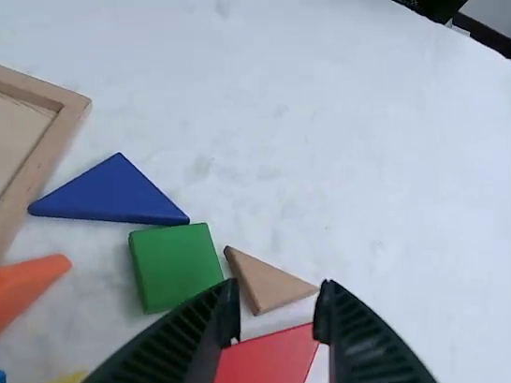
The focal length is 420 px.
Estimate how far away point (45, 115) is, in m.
0.193
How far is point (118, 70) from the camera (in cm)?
21.8
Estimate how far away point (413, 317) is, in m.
0.202
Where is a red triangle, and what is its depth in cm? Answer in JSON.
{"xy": [258, 379], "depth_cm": 16.9}
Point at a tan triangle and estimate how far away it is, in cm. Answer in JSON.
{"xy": [268, 279], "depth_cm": 18.4}
